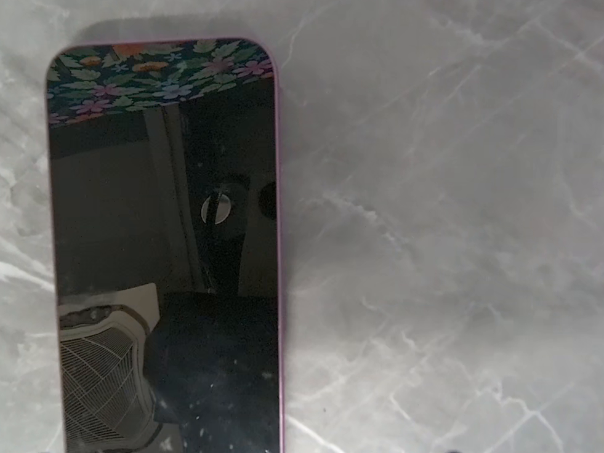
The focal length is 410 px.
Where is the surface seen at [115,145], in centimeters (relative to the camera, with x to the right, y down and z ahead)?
(-5.7, -2.3, 12.1)

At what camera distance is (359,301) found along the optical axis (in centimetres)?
13.6

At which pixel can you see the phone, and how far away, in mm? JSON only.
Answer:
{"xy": [167, 278], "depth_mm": 124}

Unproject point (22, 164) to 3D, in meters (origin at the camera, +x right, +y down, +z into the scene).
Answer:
(-0.093, -0.020, 0.126)

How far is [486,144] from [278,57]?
0.226 feet

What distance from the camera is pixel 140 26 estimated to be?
0.128 meters

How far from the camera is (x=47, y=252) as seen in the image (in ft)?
0.419

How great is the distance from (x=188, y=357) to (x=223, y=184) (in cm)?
5.2

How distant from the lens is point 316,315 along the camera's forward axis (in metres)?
0.135

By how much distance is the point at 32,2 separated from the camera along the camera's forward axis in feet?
0.412

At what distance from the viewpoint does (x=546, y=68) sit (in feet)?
0.455

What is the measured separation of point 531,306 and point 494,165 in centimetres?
4.3

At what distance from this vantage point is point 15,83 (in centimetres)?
12.5

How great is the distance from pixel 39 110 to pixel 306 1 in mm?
92

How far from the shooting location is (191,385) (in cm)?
12.6
